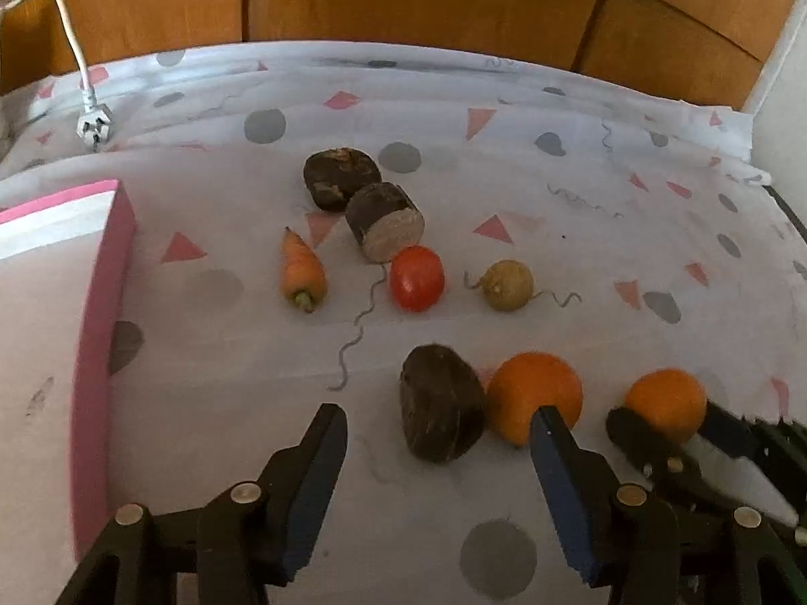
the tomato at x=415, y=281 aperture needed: 25 mm
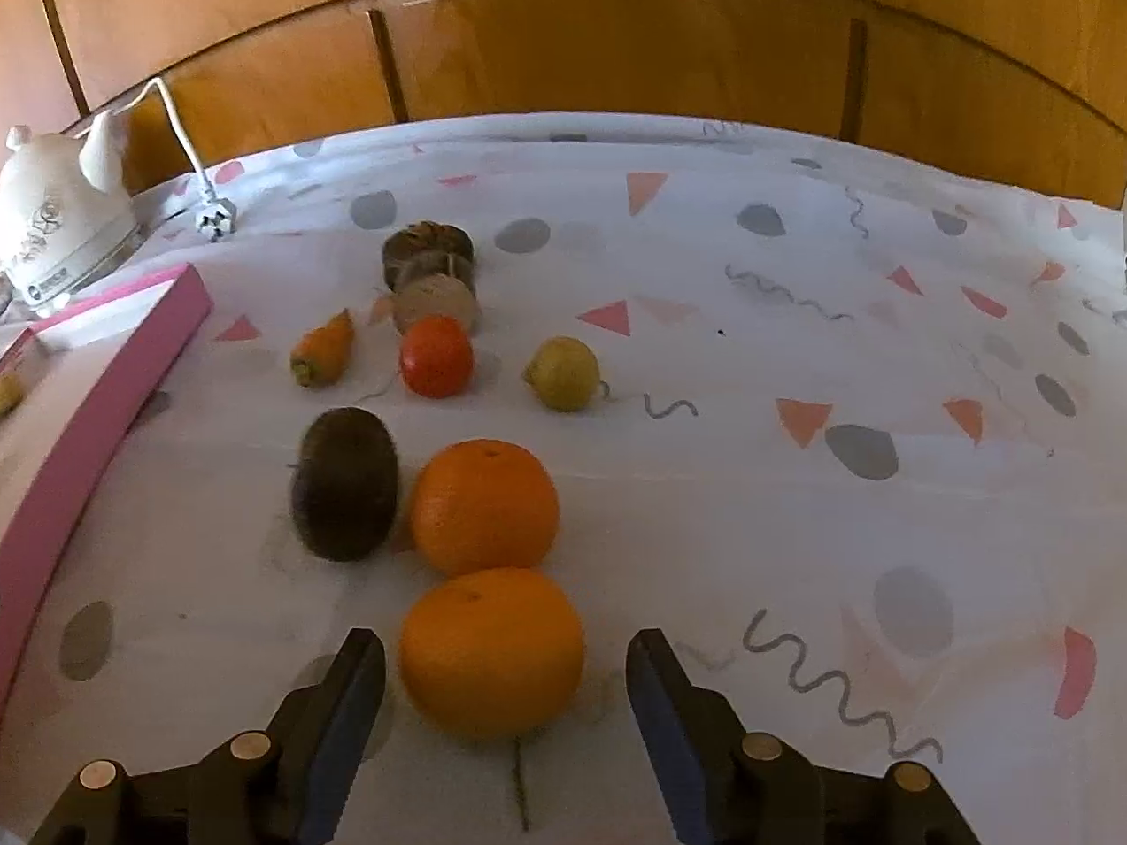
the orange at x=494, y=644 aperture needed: 39 mm
